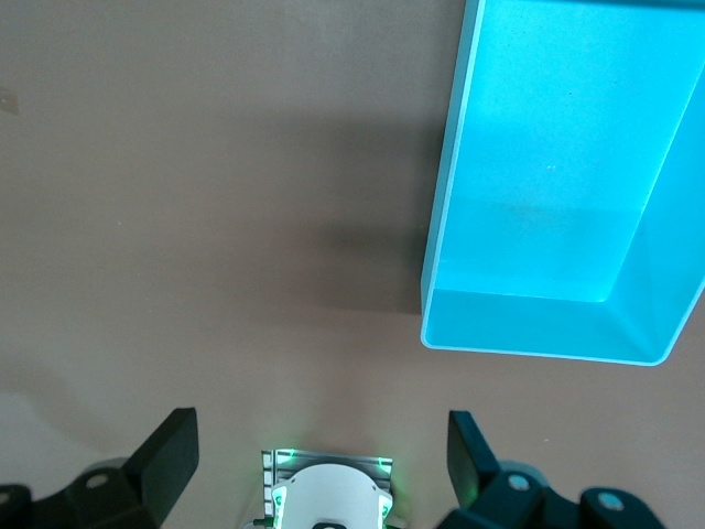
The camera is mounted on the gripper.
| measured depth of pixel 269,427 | 61.3 cm |
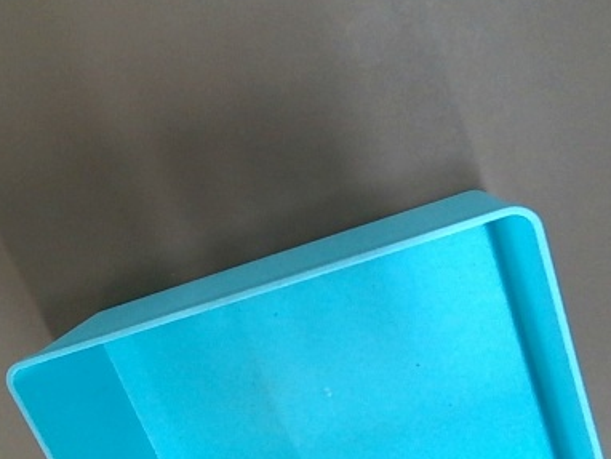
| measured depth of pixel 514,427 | 44.9 cm |
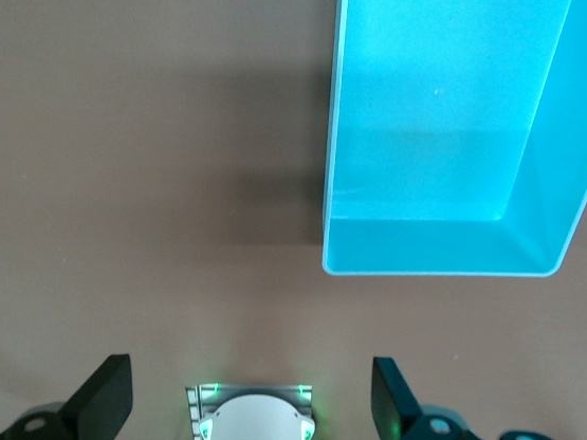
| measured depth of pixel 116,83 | 41.4 cm |
